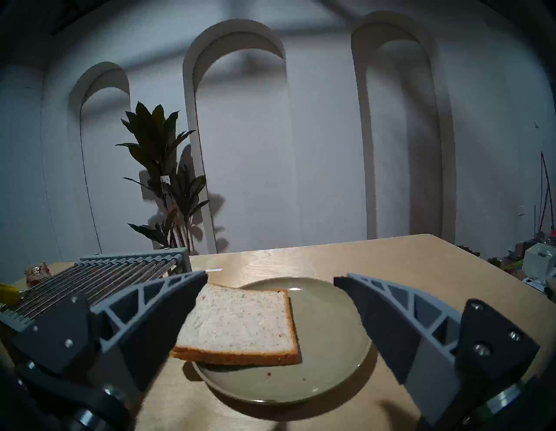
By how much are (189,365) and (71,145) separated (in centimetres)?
253.2

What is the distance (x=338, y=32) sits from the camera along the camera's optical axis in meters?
1.38

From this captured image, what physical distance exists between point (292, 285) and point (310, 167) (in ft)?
4.48

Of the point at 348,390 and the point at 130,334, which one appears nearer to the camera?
the point at 130,334

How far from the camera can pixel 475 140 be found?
1449 millimetres

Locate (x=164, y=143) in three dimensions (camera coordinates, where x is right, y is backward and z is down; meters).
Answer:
(-0.781, -1.418, -0.510)

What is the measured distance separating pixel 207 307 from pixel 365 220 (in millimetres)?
1589

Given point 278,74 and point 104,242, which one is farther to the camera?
point 104,242

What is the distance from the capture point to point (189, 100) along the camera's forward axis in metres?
1.59

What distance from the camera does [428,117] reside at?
162.9 centimetres

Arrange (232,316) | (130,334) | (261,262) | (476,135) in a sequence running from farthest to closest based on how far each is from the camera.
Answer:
(476,135) → (261,262) → (232,316) → (130,334)

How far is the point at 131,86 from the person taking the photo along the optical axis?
1507 millimetres

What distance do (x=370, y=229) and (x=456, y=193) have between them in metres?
0.77

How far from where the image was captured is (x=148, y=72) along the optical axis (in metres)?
1.49

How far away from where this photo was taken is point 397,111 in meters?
1.64

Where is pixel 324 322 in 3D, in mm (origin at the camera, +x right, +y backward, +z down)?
(58, -242, 127)

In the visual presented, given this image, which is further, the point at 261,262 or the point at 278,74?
the point at 278,74

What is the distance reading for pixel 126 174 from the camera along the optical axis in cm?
182.4

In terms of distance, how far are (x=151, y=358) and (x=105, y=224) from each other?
8.205ft

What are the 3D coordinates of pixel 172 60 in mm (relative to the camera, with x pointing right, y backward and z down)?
(-805, -1465, -1217)

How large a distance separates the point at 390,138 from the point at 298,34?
3.602 ft

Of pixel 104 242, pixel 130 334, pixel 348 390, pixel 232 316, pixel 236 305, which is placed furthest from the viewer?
pixel 104 242

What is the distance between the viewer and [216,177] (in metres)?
1.81
